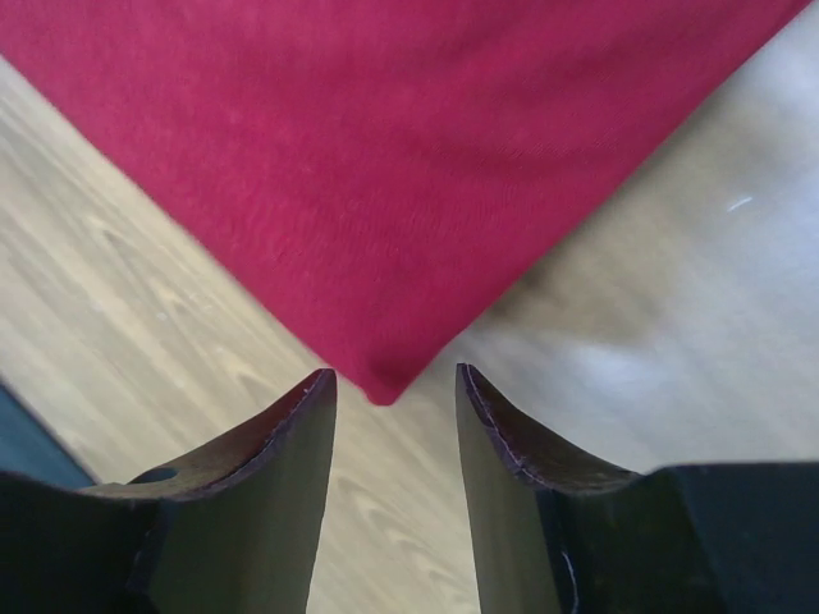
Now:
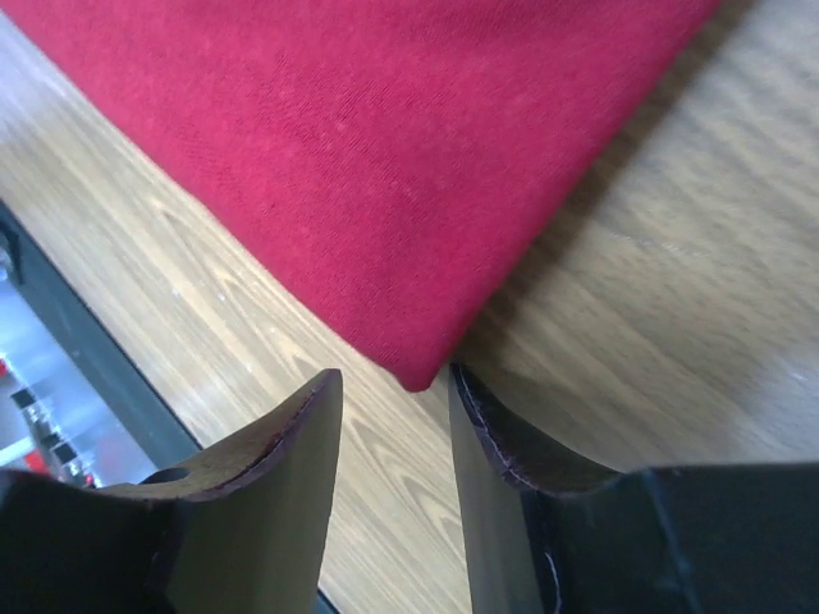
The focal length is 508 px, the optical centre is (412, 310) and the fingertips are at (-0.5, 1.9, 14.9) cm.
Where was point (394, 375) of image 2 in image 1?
[362, 389]
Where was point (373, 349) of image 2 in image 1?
[349, 364]
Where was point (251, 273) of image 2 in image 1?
[208, 297]
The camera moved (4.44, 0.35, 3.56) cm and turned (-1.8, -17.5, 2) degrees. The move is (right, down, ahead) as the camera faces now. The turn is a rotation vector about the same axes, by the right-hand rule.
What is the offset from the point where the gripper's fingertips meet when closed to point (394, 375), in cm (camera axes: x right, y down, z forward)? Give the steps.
Match in image 1: (362, 389)
Lens distortion: small
Without the rotation = (362, 389) rotated by (1.8, 17.5, -2) degrees = (521, 373)
Parallax in x = 521 − 394 = 127 px
Pixels from centre = 521 − 412 = 109 px
Depth = (focal length × move right − pixels from centre × move ahead) / parallax = (508 × 4.44 − 109 × 3.56) / 127 = (2255.52 − 388.04) / 127 = 1867.48 / 127 = 14.7 cm
Right of the camera = (x − centre x) × depth / focal length = (394 − 412) × 14.7 / 508 = -0.5 cm
Down from the camera = (y − centre y) × depth / focal length = (375 − 310) × 14.7 / 508 = 1.9 cm
Offset = (right, down, depth) − fingertips = (-0.5, 1.9, 14.7) − (-0.5, 1.9, 14.9) = (0.0, 0.0, -0.2) cm
Between the fingers? yes
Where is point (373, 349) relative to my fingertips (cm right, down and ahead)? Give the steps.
Match in image 1: (349, 364)
Lens distortion: small
Without the rotation = (349, 364) rotated by (1.8, 17.5, -2) degrees = (507, 348)
Parallax in x = 507 − 373 = 134 px
Pixels from centre = 507 − 412 = 95 px
Depth = (focal length × move right − pixels from centre × move ahead) / parallax = (508 × 4.44 − 95 × 3.56) / 134 = (2255.52 − 338.2) / 134 = 1917.32 / 134 = 14.3 cm
Right of the camera = (x − centre x) × depth / focal length = (373 − 412) × 14.3 / 508 = -1.1 cm
Down from the camera = (y − centre y) × depth / focal length = (349 − 310) × 14.3 / 508 = 1.1 cm
Offset = (right, down, depth) − fingertips = (-1.1, 1.1, 14.3) − (-0.5, 1.9, 14.9) = (-0.6, -0.8, -0.6) cm
Between the fingers? maybe
